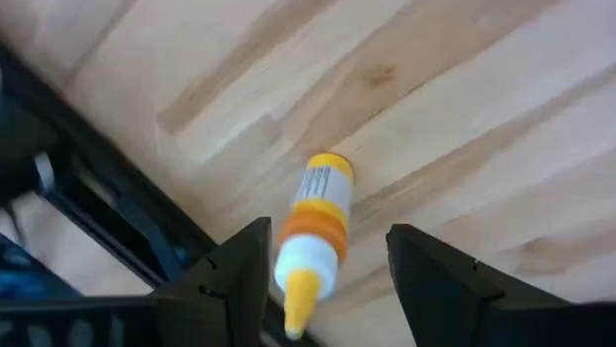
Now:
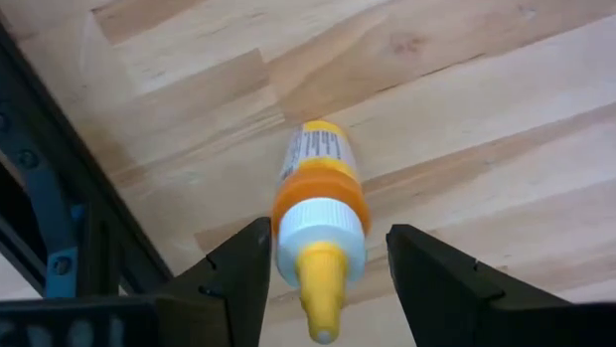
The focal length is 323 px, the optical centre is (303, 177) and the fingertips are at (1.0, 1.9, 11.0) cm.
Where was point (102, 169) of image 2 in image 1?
[191, 218]
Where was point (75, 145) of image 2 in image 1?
[169, 207]
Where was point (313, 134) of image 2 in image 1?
[311, 172]
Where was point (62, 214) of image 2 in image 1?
[172, 257]
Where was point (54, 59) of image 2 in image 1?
[144, 155]
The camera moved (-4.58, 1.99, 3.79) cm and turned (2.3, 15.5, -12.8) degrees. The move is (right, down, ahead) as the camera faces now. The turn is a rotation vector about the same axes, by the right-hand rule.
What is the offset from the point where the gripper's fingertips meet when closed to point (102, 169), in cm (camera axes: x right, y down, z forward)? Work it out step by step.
Match in image 1: (191, 218)
Lens distortion: small
With the camera's turn undone = (191, 218) rotated by (-2.3, -15.5, 12.8) degrees = (70, 198)
Parallax in x = 70 - 102 = -32 px
Pixels from centre = 70 - 303 = -233 px
Depth = (focal length * move right - pixels from centre * move ahead) / parallax = (323 * (-4.58) - (-233) * 3.79) / (-32) = (-1479.34 - (-883.07)) / (-32) = -596.27 / (-32) = 18.6 cm
Right of the camera ≈ -11.7 cm
Down from the camera ≈ -0.5 cm
From the fingertips = (right, down, depth) - fingertips = (-11.7, -0.5, 18.6) - (1.0, 1.9, 11.0) = (-12.7, -2.4, 7.6) cm
Between the fingers? no
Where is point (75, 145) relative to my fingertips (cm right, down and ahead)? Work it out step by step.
Match in image 1: (169, 207)
Lens distortion: small
With the camera's turn undone = (169, 207) rotated by (-2.3, -15.5, 12.8) degrees = (45, 180)
Parallax in y = 180 - 145 = 35 px
Pixels from centre = 180 - 177 = 3 px
Depth = (focal length * move down - pixels from centre * move ahead) / parallax = (323 * 1.99 - 3 * 3.79) / 35 = (642.77 - 11.37) / 35 = 631.4 / 35 = 18.0 cm
Right of the camera ≈ -12.9 cm
Down from the camera ≈ -1.8 cm
From the fingertips = (right, down, depth) - fingertips = (-12.9, -1.8, 18.0) - (1.0, 1.9, 11.0) = (-13.9, -3.7, 7.0) cm
Between the fingers? no
